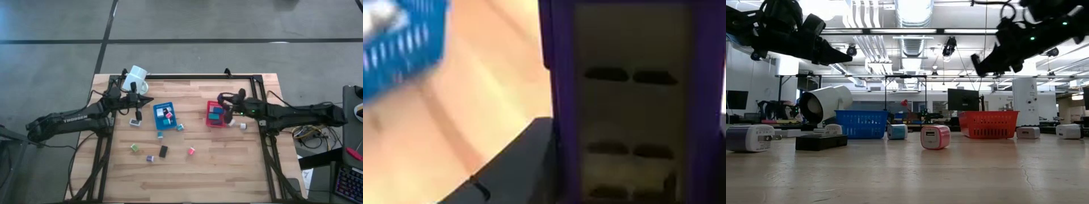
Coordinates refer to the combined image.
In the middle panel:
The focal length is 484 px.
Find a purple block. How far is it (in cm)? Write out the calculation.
Location: (634, 88)
Edges: (552, 98), (721, 98)
Size in the image = 721 - 552 = 169 px
Physical size: about 3.3 cm
Depth = focal length * physical size / size in the image = 484 * 3.3 / 169 = 9.5 cm
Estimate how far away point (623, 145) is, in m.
0.10
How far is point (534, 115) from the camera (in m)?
0.36
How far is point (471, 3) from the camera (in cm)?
46.8
